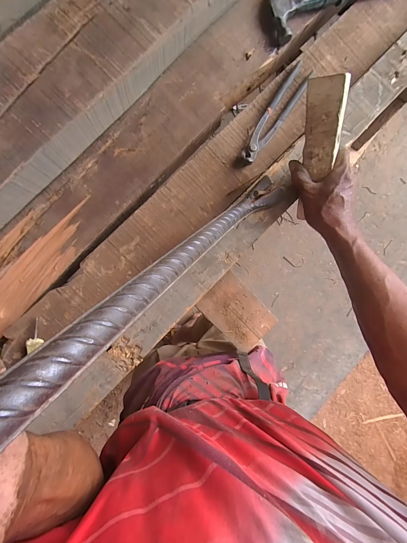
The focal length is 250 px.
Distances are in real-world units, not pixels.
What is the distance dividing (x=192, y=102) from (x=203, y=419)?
519mm

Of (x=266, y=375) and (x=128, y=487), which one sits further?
(x=266, y=375)

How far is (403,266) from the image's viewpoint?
52.69 inches

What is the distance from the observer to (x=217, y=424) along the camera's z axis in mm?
310

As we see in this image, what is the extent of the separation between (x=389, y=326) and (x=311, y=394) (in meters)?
1.231

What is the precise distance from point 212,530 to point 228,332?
37.1cm

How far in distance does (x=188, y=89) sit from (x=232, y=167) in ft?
0.527

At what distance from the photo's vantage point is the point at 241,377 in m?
0.437

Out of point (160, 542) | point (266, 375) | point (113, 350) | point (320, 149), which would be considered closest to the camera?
point (160, 542)

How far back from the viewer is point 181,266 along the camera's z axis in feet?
0.833

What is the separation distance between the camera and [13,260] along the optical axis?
0.434m

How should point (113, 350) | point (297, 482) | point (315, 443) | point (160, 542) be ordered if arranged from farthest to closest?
1. point (113, 350)
2. point (315, 443)
3. point (297, 482)
4. point (160, 542)

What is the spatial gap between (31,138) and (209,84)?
1.041 ft

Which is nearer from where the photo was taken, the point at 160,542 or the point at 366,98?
the point at 160,542

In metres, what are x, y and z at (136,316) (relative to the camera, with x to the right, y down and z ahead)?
(-0.053, 0.036, 0.200)

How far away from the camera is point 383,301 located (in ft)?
1.052

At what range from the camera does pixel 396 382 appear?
305 mm

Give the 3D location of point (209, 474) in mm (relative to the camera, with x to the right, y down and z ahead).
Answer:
(6, 180, 223)

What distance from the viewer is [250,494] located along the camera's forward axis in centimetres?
19.5

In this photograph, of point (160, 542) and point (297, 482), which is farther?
point (297, 482)

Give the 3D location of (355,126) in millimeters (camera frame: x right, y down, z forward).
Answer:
(269, -255, 444)

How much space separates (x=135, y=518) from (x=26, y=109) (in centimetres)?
49.9

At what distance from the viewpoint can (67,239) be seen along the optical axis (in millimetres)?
446
